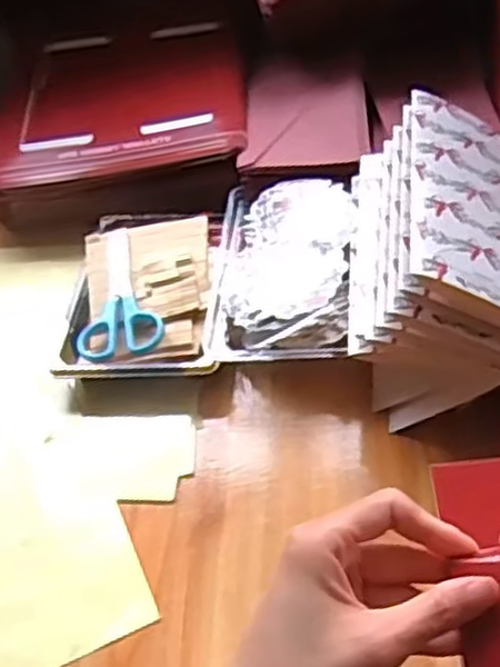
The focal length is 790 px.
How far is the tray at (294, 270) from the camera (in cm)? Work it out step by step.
Edges: (286, 180), (286, 358)
Physical size ≈ 12.0 cm
Size in the image = 358 - 180 = 178 px
Depth = focal length · physical size / size in the image = 790 · 12.0 / 178 = 53.3 cm
